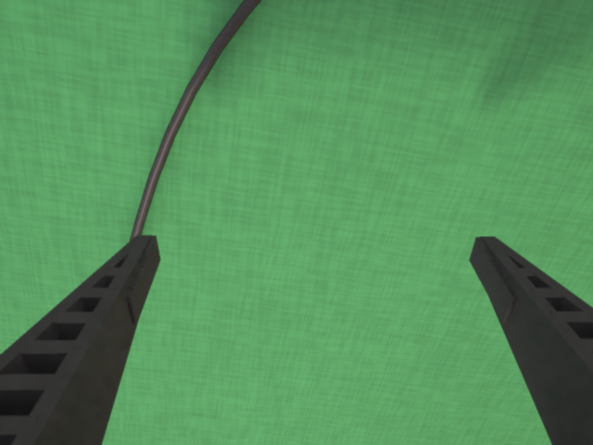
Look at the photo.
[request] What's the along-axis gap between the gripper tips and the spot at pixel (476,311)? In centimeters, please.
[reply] 5.7
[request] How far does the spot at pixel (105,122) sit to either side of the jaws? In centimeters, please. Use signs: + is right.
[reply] -8.2
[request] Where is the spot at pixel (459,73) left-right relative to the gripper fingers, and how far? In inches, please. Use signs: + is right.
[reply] 2.2
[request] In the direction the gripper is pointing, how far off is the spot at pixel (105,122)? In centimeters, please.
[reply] 6.5
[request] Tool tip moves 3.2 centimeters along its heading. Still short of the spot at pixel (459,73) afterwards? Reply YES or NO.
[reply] YES
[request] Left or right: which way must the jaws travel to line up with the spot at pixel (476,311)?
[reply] right
